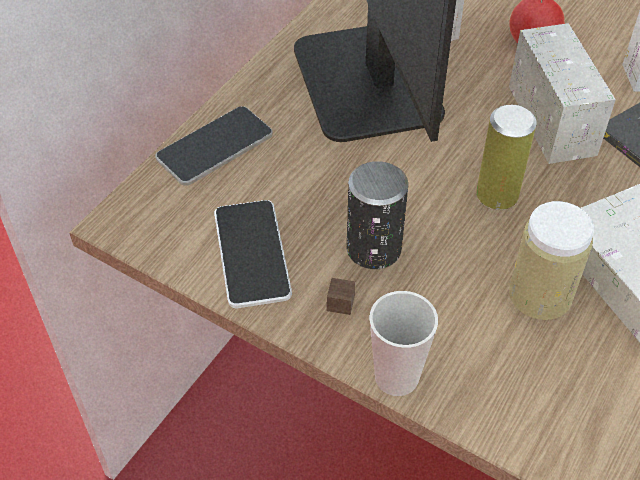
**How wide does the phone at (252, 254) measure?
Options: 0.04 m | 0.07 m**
0.07 m

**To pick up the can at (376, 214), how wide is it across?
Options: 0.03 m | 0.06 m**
0.06 m

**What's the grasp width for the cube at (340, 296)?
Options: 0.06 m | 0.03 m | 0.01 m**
0.03 m

